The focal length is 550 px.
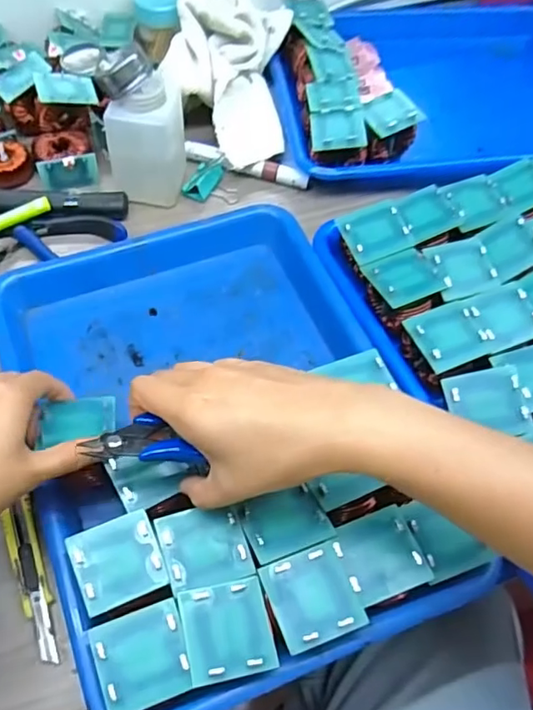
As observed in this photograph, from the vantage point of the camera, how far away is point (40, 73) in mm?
499

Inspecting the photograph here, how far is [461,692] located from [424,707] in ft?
0.110

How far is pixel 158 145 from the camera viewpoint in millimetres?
465

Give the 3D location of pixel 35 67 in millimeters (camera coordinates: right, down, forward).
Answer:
(-207, -253, 507)

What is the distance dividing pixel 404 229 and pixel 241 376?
8.89 inches

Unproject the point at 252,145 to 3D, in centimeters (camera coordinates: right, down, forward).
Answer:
(-1.5, -19.1, 53.4)

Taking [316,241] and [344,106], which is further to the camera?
[344,106]

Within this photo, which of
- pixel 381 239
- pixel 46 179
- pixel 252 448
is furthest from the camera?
pixel 46 179

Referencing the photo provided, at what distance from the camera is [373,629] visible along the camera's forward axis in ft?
0.946

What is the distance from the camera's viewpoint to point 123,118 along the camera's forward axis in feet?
1.477

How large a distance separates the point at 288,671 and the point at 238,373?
16.0 cm

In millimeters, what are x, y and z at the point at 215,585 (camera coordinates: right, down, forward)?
(-27, 124, 281)

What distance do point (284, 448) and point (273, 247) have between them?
0.250 meters

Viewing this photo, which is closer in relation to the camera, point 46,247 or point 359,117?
point 46,247

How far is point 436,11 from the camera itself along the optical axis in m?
0.733

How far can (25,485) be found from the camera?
27.2 cm

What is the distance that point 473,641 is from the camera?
47.8cm

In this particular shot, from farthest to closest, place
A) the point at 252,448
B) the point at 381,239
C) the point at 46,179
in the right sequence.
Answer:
the point at 46,179, the point at 381,239, the point at 252,448

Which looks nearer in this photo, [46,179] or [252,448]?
[252,448]

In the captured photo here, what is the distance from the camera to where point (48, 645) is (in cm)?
29.3

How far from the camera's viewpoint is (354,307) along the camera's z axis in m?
0.423

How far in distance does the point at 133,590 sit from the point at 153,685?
0.157 ft

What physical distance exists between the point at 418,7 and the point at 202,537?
709mm
